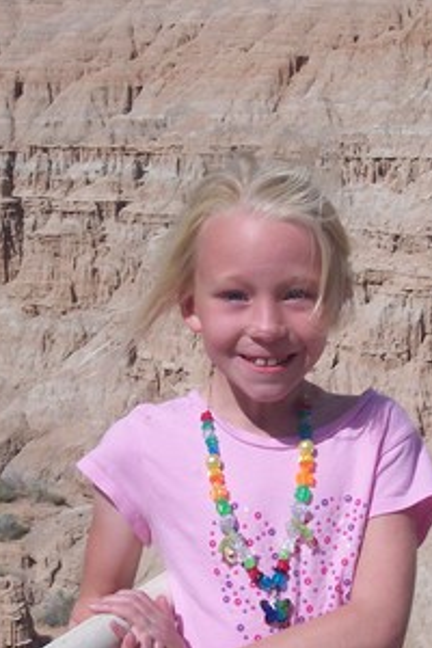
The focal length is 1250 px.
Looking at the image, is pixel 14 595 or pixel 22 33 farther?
pixel 22 33

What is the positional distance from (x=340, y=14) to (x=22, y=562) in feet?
64.0

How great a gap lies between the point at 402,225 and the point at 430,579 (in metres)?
8.49

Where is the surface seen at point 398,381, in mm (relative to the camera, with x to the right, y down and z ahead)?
(3692, 1155, 25150)

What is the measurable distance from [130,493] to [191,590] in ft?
0.78

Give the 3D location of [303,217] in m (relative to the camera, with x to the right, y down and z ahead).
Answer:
(0.18, -0.22, 2.61)

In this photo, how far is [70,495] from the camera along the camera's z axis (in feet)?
102

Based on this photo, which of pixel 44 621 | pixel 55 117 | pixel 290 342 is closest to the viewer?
pixel 290 342

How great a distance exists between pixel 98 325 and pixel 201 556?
35.6 m

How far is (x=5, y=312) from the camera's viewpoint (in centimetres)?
4126

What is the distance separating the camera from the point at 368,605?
2.41 metres

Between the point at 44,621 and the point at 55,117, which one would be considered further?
the point at 55,117

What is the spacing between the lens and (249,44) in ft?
131

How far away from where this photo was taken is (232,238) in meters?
2.64

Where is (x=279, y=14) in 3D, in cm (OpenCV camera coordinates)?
(202, -969, 3997)

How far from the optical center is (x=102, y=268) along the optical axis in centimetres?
3944

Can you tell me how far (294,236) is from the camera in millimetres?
2613

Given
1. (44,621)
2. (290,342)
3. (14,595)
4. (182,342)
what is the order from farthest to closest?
(182,342), (44,621), (14,595), (290,342)

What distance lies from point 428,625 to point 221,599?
20233 mm

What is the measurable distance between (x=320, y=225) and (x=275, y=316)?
22 cm

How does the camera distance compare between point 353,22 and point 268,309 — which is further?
point 353,22

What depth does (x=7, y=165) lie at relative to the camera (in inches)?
1740

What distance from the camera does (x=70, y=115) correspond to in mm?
43927
